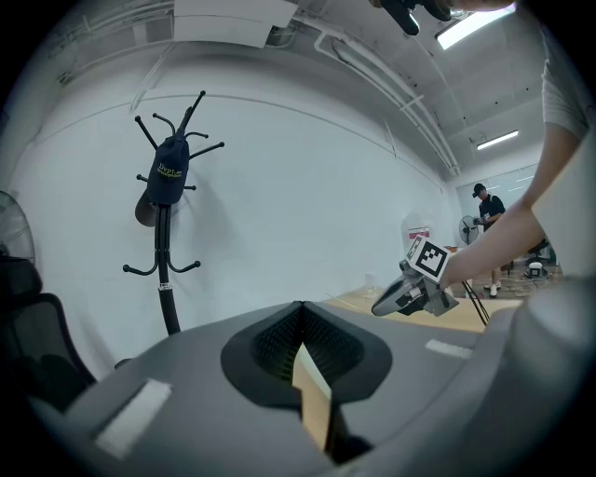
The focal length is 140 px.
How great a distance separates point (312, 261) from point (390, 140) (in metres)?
1.95

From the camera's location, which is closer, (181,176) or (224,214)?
(181,176)

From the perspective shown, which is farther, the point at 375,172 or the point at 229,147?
the point at 375,172

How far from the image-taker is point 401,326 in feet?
0.21

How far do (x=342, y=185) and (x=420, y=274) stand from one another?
2.830ft

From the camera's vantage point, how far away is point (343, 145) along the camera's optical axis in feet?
3.38

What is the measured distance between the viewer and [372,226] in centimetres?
104.0

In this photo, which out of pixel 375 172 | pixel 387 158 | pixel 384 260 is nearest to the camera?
pixel 384 260

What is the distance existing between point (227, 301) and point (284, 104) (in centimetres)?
135.2

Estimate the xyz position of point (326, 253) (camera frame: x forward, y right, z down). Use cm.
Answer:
(82.9, 16.0, 11.2)

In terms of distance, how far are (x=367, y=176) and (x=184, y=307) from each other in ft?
4.98

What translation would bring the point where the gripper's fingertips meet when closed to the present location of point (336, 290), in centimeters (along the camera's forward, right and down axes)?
(72.0, 22.2, 29.0)

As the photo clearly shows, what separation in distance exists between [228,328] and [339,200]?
3.132 feet

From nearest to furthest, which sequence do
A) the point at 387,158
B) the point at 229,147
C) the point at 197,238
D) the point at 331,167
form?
the point at 197,238, the point at 229,147, the point at 331,167, the point at 387,158

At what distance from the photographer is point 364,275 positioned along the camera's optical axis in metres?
0.94

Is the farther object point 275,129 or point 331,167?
point 331,167

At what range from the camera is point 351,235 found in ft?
3.06

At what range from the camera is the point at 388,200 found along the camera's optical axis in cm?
120.3

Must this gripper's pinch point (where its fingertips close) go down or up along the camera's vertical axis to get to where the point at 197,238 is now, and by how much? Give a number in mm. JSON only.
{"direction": "up", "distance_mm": 41}

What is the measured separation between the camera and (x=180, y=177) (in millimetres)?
356

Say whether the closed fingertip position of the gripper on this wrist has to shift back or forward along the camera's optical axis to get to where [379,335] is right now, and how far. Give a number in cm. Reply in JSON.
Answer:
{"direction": "back", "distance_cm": 5.1}

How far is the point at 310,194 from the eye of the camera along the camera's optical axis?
83.2 centimetres

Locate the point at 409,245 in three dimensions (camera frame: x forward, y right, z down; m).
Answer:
(1.188, 1.086, 0.102)

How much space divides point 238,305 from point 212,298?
0.408 ft

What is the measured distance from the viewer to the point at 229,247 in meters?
0.61

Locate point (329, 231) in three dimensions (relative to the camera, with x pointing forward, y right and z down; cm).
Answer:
(85.5, 18.2, -2.3)

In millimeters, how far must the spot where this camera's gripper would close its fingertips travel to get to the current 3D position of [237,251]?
598
